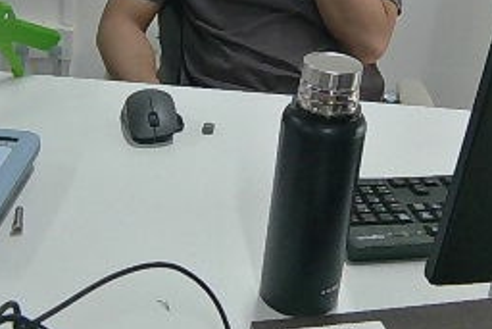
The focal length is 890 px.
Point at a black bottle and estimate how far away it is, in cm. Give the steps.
Pixel: (323, 124)
Edge pixels: (275, 179), (351, 189)
Size in the image = √((351 − 275)² + (189 − 179)²) = 77 px
Actual size ≈ 6.3 cm
Distance = focal length × actual size ÷ size in the image = 890 × 6.3 ÷ 77 = 72.8 cm
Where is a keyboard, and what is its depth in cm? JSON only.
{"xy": [396, 210], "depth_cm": 92.3}
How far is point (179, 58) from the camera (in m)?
1.608
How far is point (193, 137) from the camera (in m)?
1.065
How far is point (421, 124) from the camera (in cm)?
117.8
